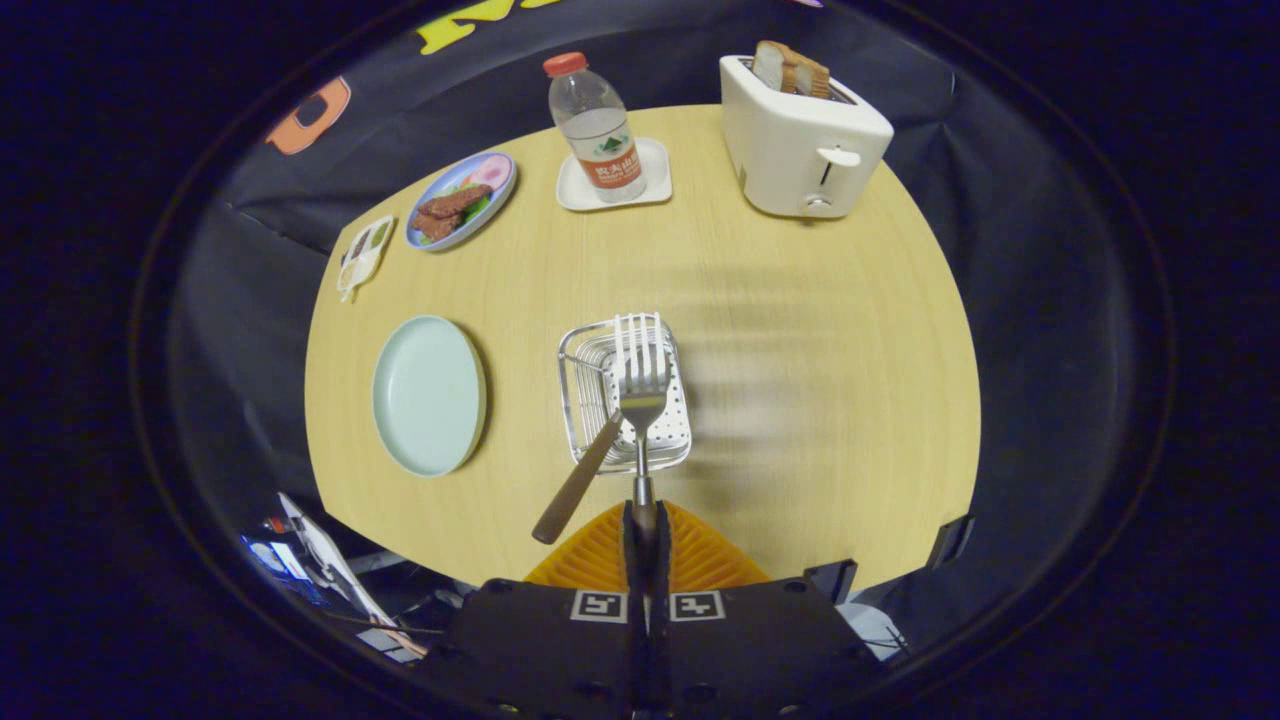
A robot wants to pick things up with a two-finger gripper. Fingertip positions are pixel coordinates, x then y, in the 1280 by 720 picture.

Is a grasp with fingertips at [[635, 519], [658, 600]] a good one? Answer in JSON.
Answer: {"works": false, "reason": "misses"}

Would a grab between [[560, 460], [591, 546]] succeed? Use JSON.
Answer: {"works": true}

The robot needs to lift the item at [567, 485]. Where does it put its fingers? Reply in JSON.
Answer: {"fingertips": [[538, 495], [598, 495]]}

